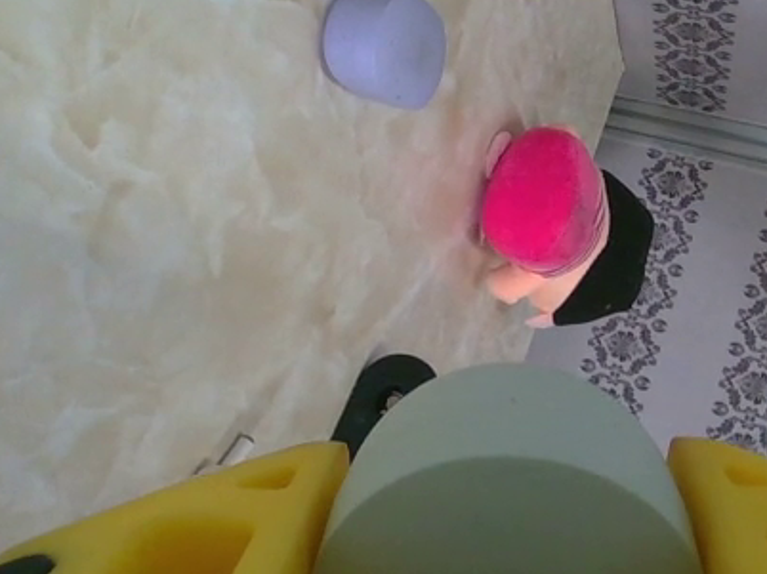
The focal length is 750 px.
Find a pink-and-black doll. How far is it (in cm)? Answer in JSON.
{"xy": [558, 222], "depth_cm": 43.4}
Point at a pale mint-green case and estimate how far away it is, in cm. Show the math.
Position in the image: (500, 525)
Edges: (332, 511), (684, 511)
Span in the image = 684 − 332 = 352 px
Physical span ≈ 3.4 cm
Distance from the camera = focal length × physical span / span in the image = 750 × 3.4 / 352 = 7.2 cm
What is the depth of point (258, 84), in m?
0.241
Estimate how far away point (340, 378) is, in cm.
34.7
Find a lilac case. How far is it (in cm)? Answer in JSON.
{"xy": [386, 46], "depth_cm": 26.1}
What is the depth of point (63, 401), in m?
0.199
